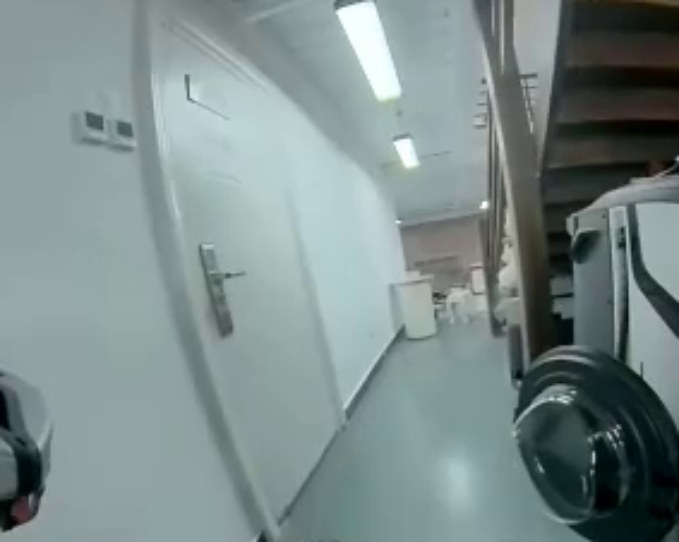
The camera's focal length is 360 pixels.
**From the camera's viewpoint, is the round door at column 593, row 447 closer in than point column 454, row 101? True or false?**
true

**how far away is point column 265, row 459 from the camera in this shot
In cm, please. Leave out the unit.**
133.1

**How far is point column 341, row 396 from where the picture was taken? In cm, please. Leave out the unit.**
226.9

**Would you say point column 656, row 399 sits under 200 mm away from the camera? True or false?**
false

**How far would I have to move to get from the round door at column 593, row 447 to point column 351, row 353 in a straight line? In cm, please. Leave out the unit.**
221.4

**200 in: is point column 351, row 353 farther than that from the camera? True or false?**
false

